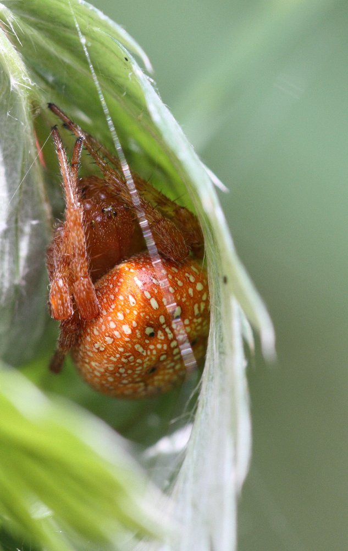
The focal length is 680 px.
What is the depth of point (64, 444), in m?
0.023
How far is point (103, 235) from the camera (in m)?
0.037
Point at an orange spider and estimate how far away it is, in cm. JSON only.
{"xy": [123, 280], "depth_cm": 3.6}
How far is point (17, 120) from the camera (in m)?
0.030
